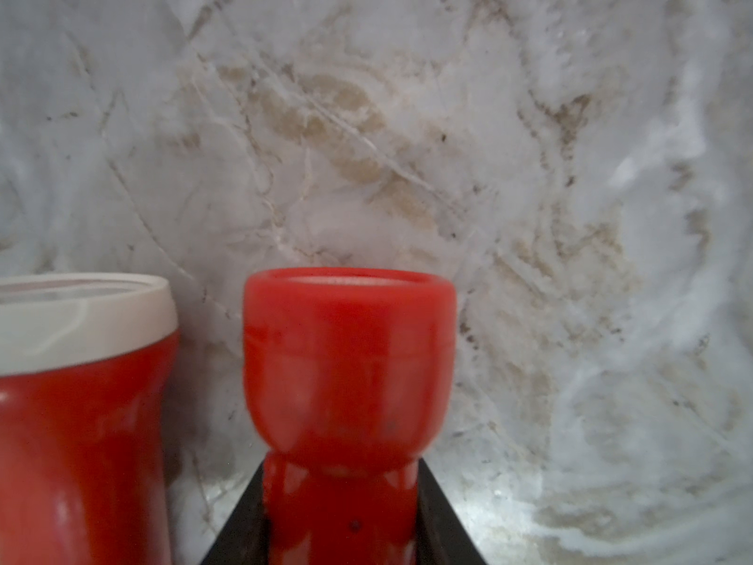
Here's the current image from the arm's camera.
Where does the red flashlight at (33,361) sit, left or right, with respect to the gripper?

Relative to the gripper, the red flashlight at (33,361) is on the left.

